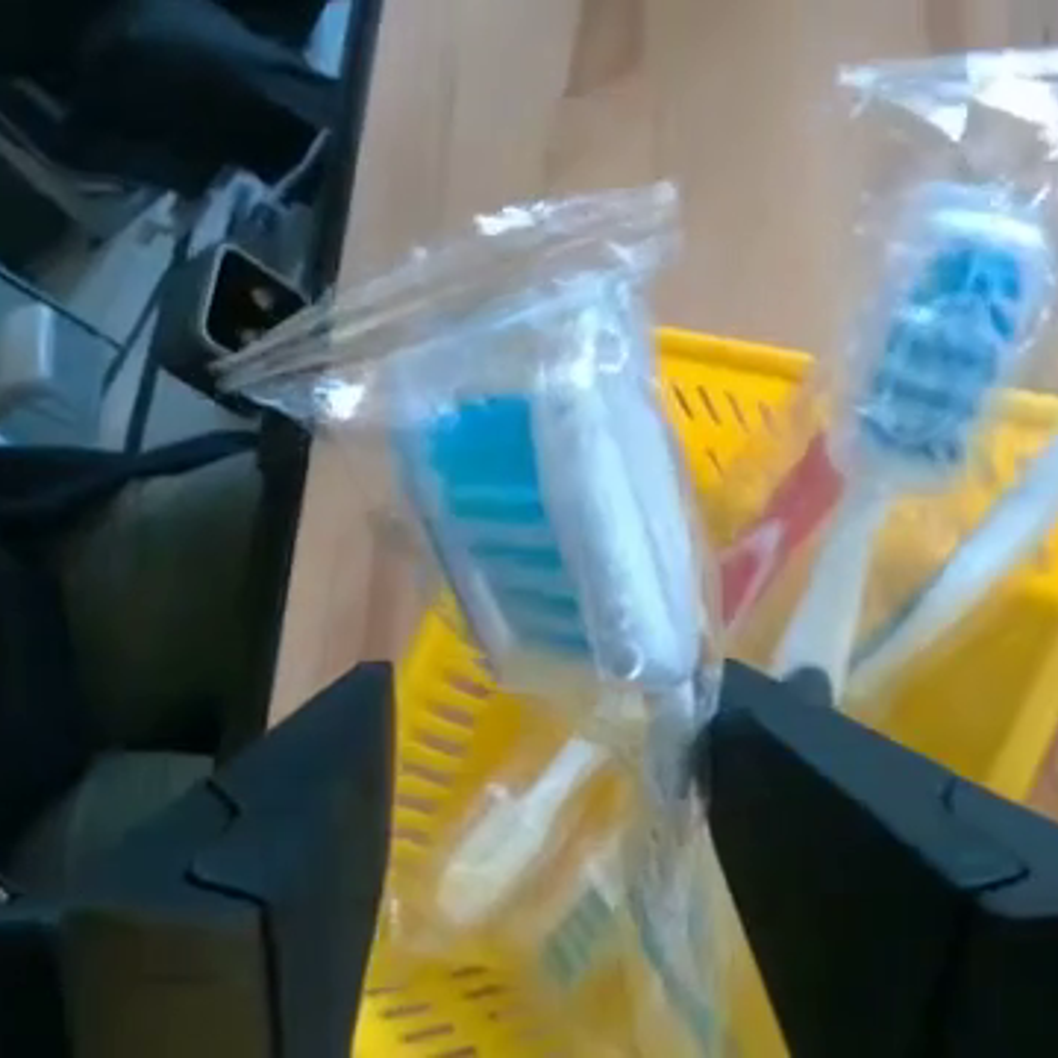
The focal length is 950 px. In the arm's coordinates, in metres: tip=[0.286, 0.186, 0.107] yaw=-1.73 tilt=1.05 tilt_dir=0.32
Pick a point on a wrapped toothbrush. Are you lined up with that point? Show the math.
Wrapped toothbrush: at (545, 559)
Where the gripper would land, going straight down: (560, 687)
Offset right in the image ≈ 0.007 m
Offset up in the image ≈ 0.009 m
Image right, in the arm's axes = (cos(yaw), sin(yaw)) = (cos(-1.73), sin(-1.73)) = (-0.159, -0.987)
Image up, in the arm's axes = (-sin(yaw), cos(yaw)) = (0.987, -0.159)
Move = offset right * image right + offset up * image up = 0.007 * (-0.159, -0.987) + 0.009 * (0.987, -0.159) = (0.008, -0.008) m
Goal = tip + move = (0.286, 0.186) + (0.008, -0.008) = (0.294, 0.178) m
Length of the move = sqrt(0.008^2 + (-0.008)^2) = 0.011 m
Lined up (within 0.02 m)? 0.011 < 0.02, so yes
